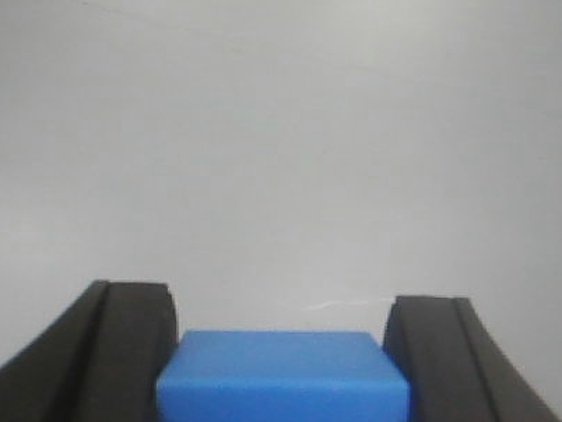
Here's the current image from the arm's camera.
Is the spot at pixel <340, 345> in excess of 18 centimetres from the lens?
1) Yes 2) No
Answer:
2
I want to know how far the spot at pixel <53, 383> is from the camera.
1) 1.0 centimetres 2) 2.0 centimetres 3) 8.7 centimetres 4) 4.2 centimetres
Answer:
3
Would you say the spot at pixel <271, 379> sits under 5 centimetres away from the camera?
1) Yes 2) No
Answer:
2
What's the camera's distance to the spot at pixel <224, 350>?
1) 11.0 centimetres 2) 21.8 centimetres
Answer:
1
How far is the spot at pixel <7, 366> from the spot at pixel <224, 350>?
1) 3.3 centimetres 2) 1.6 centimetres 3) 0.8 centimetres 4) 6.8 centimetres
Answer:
1
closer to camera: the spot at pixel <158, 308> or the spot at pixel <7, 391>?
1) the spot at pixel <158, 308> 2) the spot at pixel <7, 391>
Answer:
2
